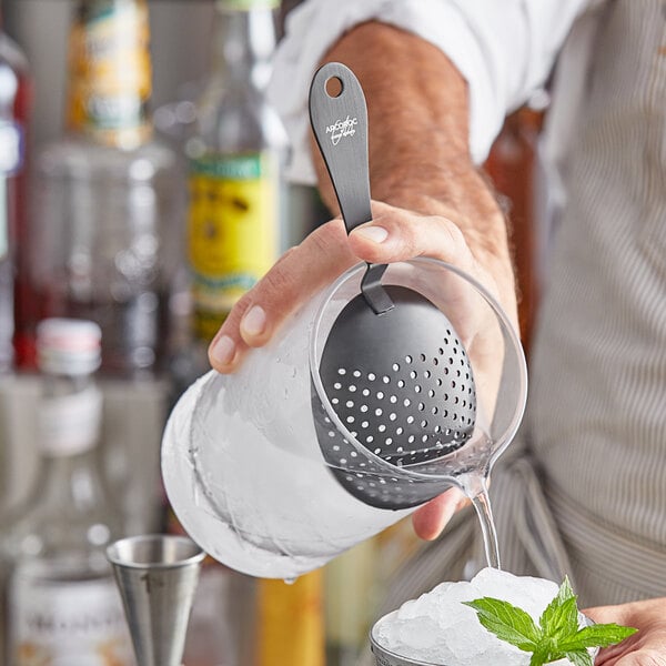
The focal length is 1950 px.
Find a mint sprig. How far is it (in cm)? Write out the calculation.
Position in the image: (547, 629)
Endpoints: (465, 603), (634, 632)
Size in the image = sqrt((634 - 465)**2 + (632 - 603)**2) = 171 px
Real size ~ 5.3 cm
Depth = focal length * real size / size in the image = 1950 * 5.3 / 171 = 60.4 cm
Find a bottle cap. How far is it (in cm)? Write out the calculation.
Position in the image: (68, 346)
Endpoints: (37, 343), (100, 350)
Size in the image = sqrt((100 - 37)**2 + (350 - 343)**2) = 63 px
Real size ~ 3.4 cm
Depth = focal length * real size / size in the image = 1950 * 3.4 / 63 = 105.2 cm
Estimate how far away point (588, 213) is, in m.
0.91
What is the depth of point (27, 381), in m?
1.18
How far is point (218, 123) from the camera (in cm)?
116.1
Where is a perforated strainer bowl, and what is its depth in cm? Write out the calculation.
Position in the image: (407, 381)
Endpoints: (363, 501), (476, 283)
Size in the image = sqrt((476 - 363)**2 + (501 - 283)**2) = 246 px
Real size ~ 8.2 cm
Depth = focal length * real size / size in the image = 1950 * 8.2 / 246 = 65.0 cm
